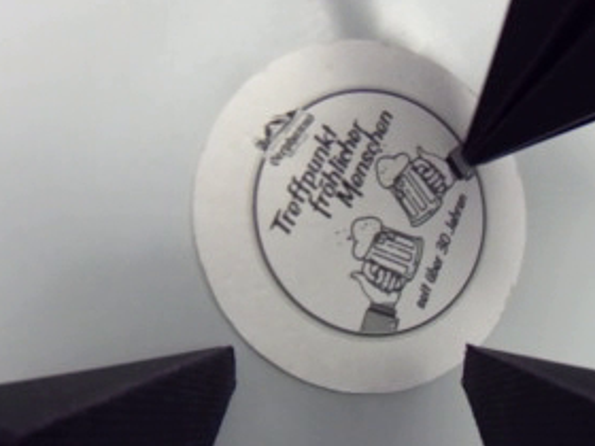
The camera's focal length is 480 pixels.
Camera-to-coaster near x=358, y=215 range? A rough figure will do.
Around 132 millimetres
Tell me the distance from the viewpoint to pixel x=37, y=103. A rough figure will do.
Around 116 millimetres
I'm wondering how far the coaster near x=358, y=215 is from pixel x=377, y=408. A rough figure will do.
Around 54 millimetres
